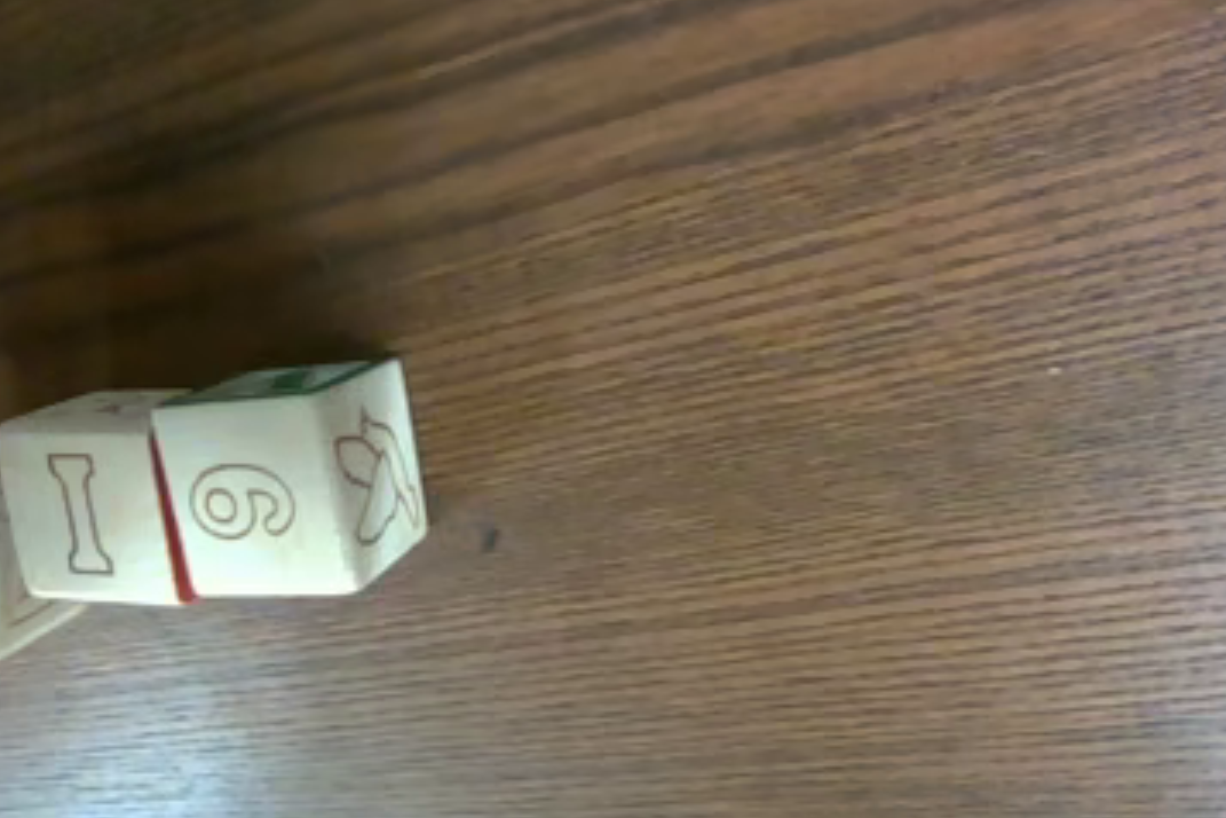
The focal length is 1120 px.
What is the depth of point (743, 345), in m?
0.16
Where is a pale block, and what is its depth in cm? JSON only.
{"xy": [283, 445], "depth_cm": 16.0}
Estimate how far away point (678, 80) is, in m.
0.15
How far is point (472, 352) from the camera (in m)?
0.18
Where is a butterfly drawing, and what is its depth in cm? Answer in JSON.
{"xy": [369, 455], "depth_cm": 16.8}
